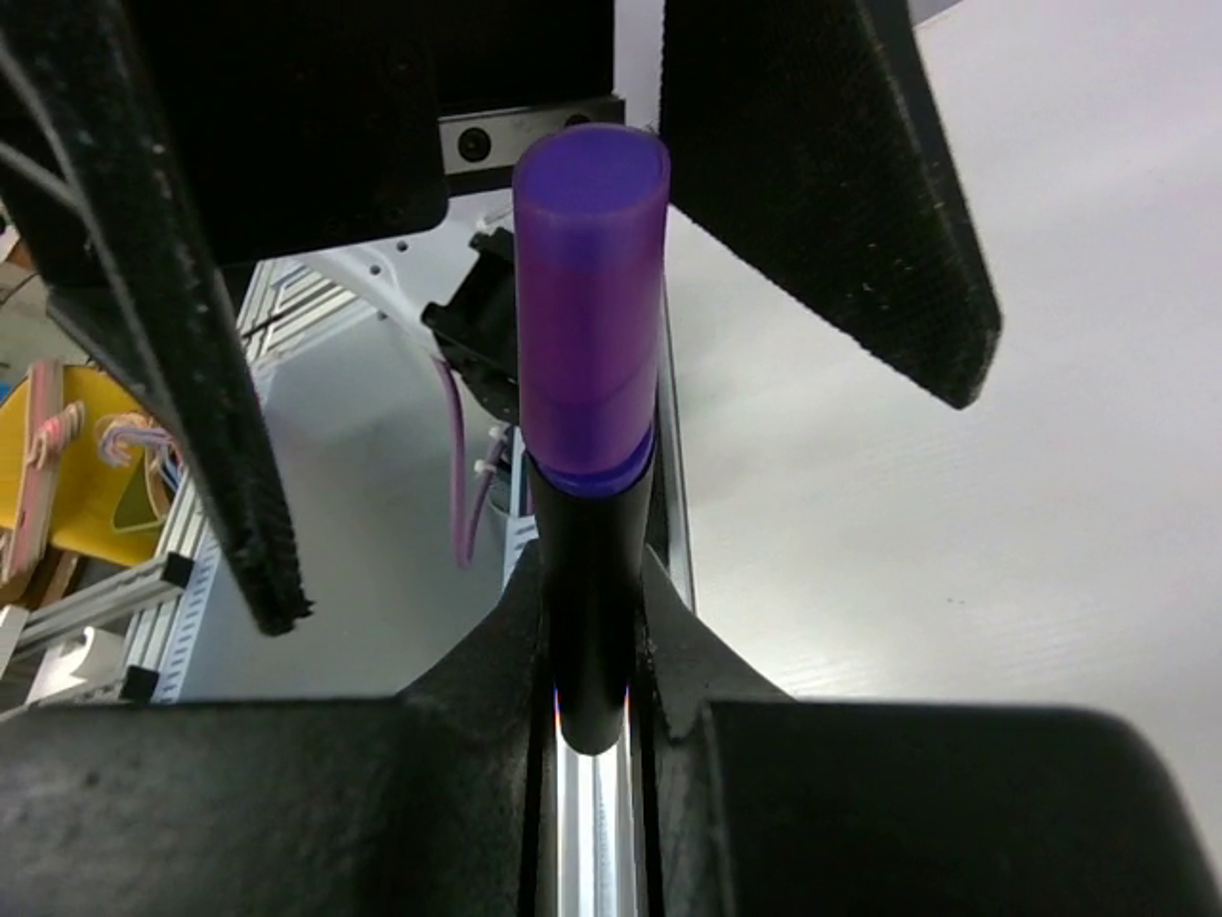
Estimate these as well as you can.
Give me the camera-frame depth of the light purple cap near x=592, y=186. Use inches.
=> ~2.7 inches
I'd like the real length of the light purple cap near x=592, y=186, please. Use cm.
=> ~4.0 centimetres
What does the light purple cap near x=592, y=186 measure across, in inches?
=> ~0.6 inches
